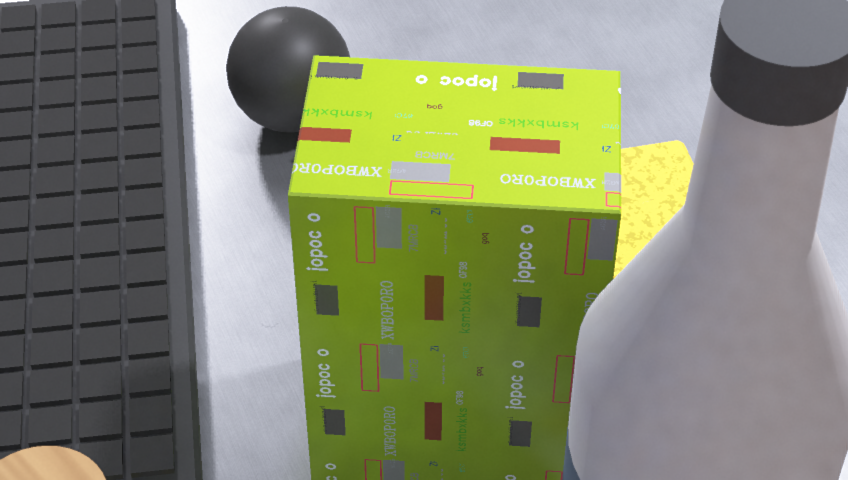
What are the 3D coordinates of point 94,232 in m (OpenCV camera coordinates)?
(-0.139, -0.003, 0.708)

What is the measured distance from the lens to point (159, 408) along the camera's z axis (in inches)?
25.37

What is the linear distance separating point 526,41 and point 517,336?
28.4cm

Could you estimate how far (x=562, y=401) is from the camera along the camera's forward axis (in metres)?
0.590

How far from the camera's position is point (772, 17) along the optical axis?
36.1 centimetres

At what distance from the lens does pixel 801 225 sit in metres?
0.389

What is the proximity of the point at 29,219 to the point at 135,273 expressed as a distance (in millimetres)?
60

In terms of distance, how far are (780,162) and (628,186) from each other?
0.344 m

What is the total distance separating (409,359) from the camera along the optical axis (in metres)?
0.579

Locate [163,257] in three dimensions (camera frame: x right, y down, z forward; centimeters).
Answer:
(-10.8, 0.7, 69.8)

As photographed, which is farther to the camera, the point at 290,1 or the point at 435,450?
the point at 290,1

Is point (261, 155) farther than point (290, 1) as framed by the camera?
No

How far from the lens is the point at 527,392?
1.928 feet

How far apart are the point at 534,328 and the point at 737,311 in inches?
6.56

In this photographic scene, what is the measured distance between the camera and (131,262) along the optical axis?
2.284 ft

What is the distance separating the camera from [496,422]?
1.974ft

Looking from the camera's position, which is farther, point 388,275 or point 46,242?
point 46,242
